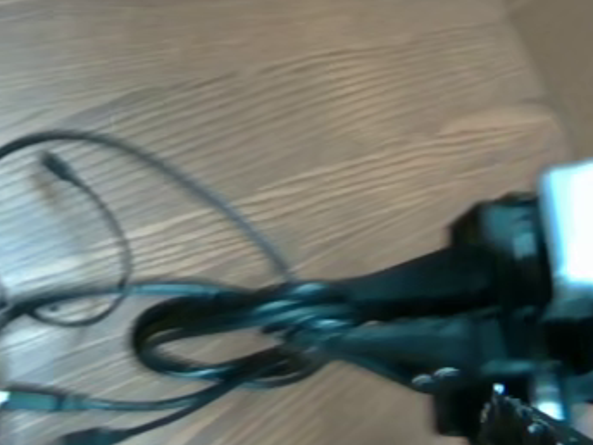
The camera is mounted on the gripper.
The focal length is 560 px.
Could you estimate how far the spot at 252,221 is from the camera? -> Approximately 520 millimeters.
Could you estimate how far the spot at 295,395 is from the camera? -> Approximately 499 millimeters.
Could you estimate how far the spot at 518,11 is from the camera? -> Approximately 845 millimeters.
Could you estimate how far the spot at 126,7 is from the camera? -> Approximately 502 millimeters.
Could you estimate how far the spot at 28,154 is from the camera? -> Approximately 419 millimeters.
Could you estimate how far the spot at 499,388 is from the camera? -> Approximately 226 millimeters.
